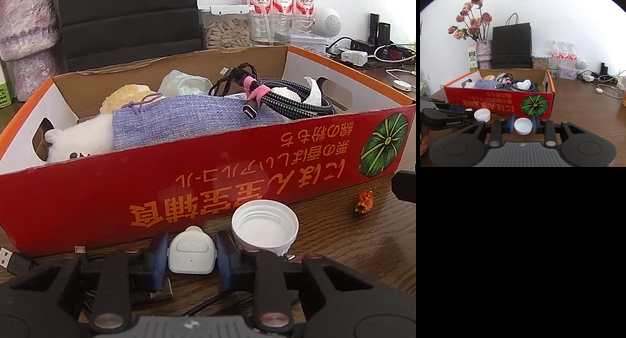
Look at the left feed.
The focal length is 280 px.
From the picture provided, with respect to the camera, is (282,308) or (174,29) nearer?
(282,308)

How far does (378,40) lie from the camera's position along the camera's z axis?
682mm

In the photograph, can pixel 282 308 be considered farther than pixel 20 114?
No

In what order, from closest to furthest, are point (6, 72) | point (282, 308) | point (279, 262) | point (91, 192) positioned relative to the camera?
1. point (282, 308)
2. point (279, 262)
3. point (91, 192)
4. point (6, 72)

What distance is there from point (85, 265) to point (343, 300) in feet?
0.28

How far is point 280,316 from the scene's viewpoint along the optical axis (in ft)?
0.20

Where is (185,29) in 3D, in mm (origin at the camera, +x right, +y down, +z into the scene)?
(-39, -261, 484)

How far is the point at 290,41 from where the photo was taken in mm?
534

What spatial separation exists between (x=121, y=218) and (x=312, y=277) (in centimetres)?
12.0

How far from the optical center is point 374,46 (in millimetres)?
650

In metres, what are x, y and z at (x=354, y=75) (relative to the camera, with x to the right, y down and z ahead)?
(0.158, -0.099, 0.263)

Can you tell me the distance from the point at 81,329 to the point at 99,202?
0.11m

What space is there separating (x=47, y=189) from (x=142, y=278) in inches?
3.32

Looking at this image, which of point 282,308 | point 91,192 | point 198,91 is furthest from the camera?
point 198,91

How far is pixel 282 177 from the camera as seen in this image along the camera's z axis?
18.2 cm

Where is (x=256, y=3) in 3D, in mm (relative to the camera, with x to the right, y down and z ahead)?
(110, -361, 538)

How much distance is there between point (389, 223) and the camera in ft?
0.59

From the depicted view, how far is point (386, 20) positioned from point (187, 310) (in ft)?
3.23

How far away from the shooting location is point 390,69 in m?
0.58

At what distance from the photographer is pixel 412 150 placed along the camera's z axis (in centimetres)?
26.5

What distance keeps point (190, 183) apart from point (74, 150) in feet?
0.36

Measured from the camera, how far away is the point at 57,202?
14.4cm

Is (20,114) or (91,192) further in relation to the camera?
(20,114)
